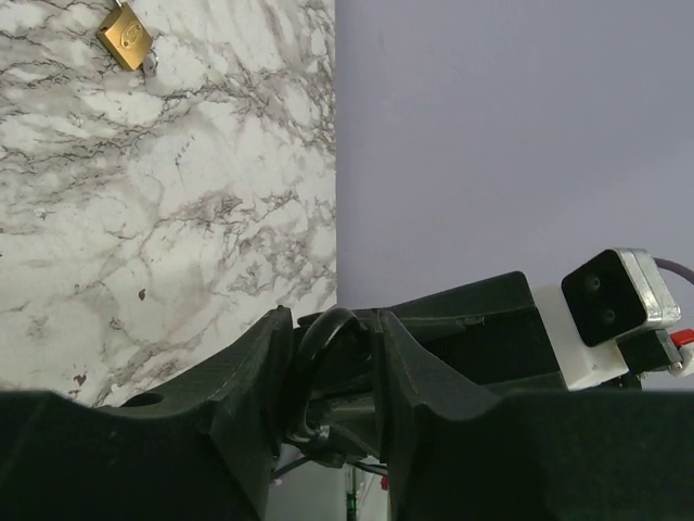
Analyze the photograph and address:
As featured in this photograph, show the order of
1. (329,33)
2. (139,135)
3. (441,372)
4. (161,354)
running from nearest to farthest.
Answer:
(441,372) < (139,135) < (161,354) < (329,33)

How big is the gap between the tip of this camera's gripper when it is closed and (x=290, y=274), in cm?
47.1

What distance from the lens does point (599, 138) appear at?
632 mm

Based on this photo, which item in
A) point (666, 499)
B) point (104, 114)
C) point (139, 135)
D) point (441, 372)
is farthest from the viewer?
point (139, 135)

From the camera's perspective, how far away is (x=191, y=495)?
0.064m

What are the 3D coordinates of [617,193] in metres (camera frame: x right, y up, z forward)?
(0.404, 0.109, 0.637)

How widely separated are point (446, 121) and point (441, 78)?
0.221 feet

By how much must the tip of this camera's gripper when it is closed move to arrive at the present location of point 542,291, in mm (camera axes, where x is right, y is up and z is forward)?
(115, 4, 90)

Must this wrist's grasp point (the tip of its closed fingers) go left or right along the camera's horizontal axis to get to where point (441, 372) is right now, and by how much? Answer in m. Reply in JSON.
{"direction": "right", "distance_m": 0.026}

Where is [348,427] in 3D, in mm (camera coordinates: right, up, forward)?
(-1, -71, 187)

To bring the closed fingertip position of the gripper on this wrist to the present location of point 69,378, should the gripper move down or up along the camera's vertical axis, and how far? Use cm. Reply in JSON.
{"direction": "down", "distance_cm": 6.1}

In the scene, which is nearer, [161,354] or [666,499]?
[666,499]

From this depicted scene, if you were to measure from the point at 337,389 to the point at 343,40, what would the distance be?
709 millimetres

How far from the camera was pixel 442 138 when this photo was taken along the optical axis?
2.323 ft

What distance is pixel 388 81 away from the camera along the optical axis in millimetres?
718

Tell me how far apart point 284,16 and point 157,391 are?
1.908 ft

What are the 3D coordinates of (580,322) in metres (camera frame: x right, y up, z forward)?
(0.123, -0.030, 0.226)

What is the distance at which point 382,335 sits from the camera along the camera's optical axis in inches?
4.76

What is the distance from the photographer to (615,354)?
0.218 meters

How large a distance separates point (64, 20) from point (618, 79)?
675mm

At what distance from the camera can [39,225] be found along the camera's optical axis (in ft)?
0.889

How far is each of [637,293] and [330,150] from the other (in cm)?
58.6

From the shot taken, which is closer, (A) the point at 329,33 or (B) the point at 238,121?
(B) the point at 238,121

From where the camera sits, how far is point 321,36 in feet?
2.145

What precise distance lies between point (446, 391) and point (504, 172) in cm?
67.4

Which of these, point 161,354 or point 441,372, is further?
point 161,354

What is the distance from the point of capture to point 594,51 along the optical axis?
0.613 metres
